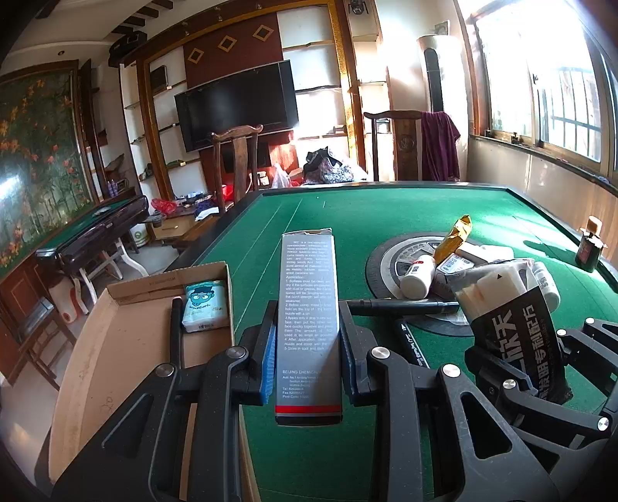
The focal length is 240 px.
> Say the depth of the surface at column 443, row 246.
about 0.271 m
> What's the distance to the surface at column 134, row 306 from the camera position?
about 0.280 m
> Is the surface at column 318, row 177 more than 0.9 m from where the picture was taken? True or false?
true
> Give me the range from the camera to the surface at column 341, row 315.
about 0.103 m
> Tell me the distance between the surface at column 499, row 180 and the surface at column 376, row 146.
about 1.091 m
